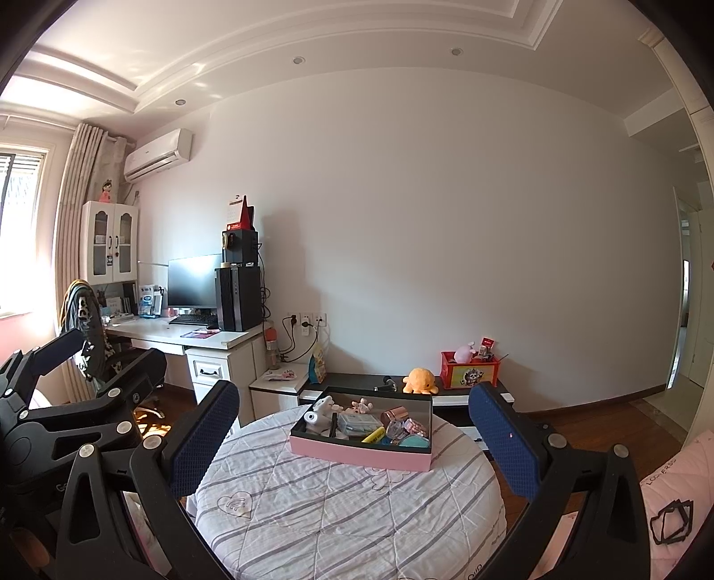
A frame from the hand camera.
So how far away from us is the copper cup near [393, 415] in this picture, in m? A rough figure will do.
0.6
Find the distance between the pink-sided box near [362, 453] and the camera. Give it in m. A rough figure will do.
0.5
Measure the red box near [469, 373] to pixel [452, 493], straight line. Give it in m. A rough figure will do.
1.2
